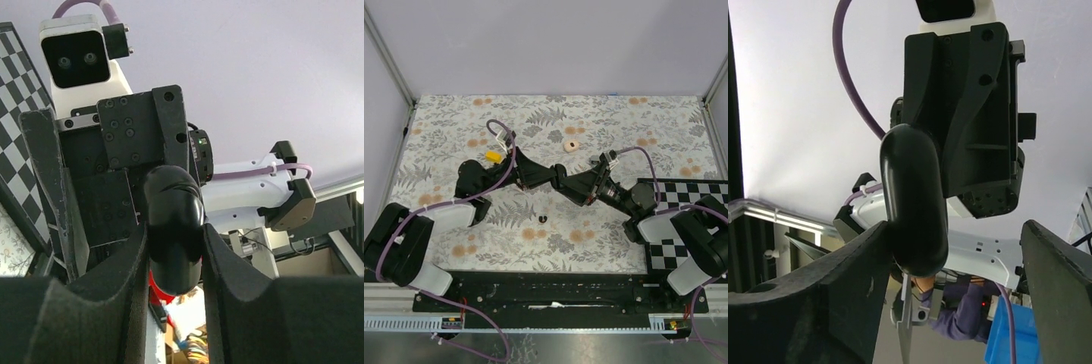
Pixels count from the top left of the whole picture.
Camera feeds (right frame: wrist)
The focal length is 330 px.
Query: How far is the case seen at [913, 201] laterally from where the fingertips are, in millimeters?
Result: Left 16 mm
